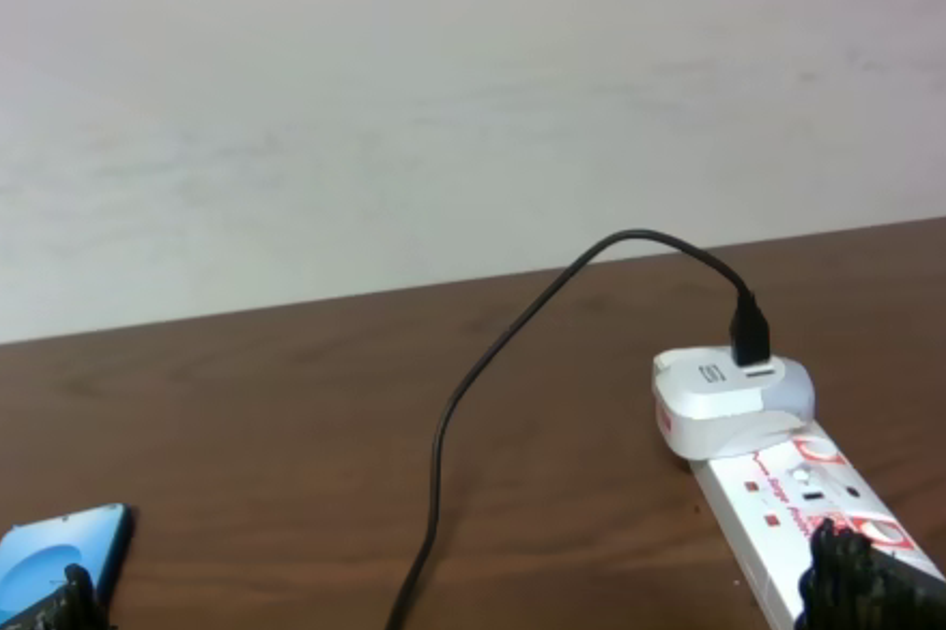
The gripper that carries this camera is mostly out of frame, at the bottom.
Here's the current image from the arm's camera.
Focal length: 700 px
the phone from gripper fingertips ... 13.7 inches.
